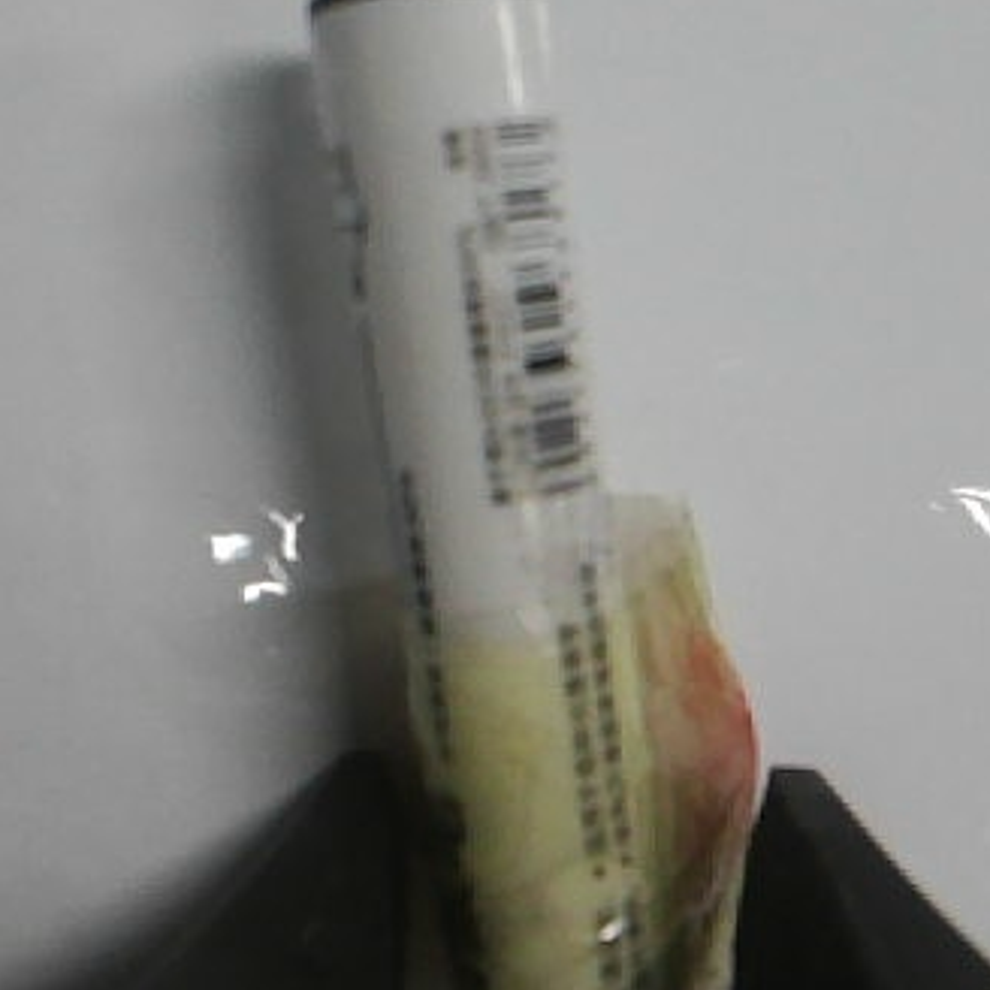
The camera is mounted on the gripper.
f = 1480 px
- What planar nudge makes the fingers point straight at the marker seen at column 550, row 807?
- 0.1 cm to the left and 1.5 cm up
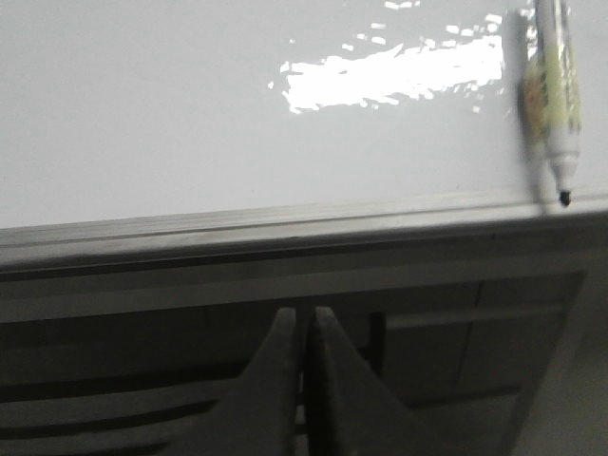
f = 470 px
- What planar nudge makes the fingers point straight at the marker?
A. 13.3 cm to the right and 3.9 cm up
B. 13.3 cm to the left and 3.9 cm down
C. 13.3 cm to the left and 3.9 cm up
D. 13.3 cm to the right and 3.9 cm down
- A
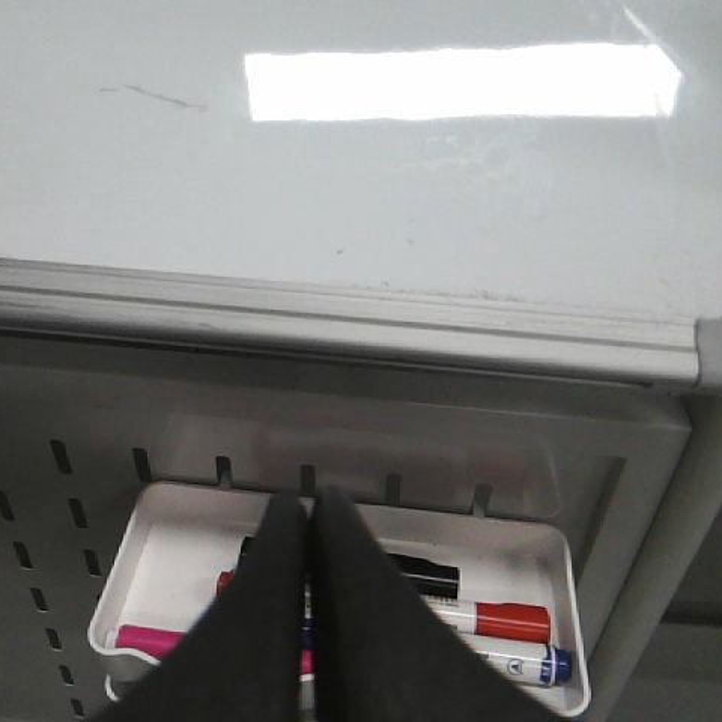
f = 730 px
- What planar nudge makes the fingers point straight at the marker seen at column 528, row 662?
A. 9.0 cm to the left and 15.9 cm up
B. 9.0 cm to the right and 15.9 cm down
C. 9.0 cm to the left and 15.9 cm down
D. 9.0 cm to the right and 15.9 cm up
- B
